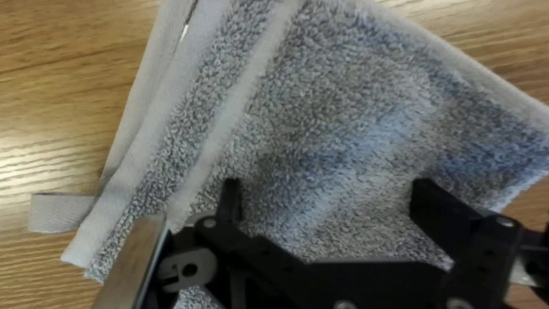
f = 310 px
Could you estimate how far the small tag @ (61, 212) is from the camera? 0.171 meters, roughly.
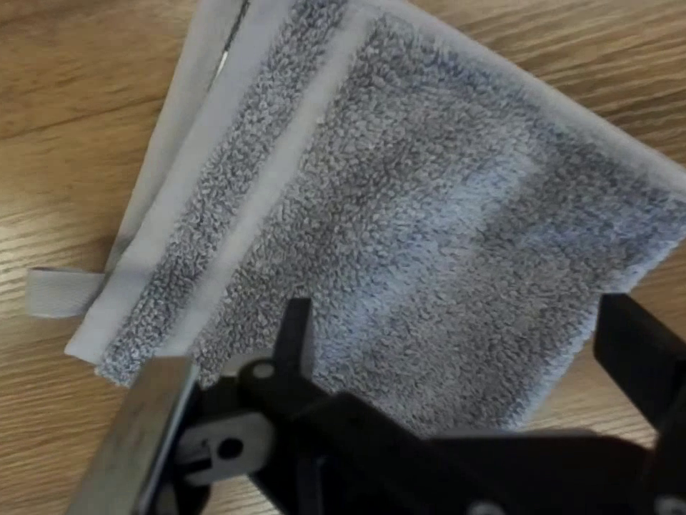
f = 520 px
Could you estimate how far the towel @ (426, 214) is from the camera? 0.184 meters, roughly.
